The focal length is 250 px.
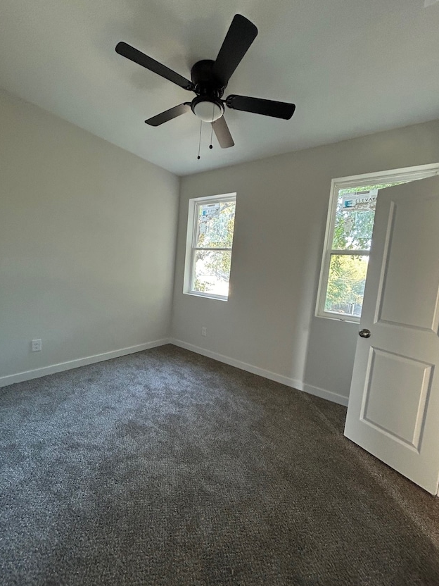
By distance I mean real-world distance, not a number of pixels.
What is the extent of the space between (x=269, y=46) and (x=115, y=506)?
2.81 meters

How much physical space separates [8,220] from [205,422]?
2585 mm

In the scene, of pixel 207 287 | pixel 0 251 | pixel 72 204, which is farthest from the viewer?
pixel 207 287

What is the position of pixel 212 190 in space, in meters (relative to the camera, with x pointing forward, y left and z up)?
(3.58, 0.11, 1.46)

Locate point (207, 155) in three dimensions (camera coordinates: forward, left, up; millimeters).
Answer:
(3111, 154, 1699)

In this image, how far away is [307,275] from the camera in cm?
280

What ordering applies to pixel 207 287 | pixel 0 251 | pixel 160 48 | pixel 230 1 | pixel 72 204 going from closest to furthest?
pixel 230 1
pixel 160 48
pixel 0 251
pixel 72 204
pixel 207 287

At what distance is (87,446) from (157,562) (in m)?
0.94

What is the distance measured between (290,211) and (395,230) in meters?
1.26

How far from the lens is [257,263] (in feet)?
10.4

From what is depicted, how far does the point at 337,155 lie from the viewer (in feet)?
8.55

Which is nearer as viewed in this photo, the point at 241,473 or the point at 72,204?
the point at 241,473

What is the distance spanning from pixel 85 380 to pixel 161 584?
6.82 ft

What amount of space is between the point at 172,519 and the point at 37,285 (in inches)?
96.4

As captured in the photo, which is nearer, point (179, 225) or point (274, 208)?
point (274, 208)

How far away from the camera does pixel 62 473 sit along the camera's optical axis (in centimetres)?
151

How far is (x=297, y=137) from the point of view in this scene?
2.57m

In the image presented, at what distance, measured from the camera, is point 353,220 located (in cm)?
258

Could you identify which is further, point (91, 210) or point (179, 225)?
point (179, 225)

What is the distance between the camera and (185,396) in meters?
2.54

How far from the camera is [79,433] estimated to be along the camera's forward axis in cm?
188

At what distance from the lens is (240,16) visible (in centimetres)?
110

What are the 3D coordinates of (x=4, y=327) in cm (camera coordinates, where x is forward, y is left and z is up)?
(241, 208, -34)
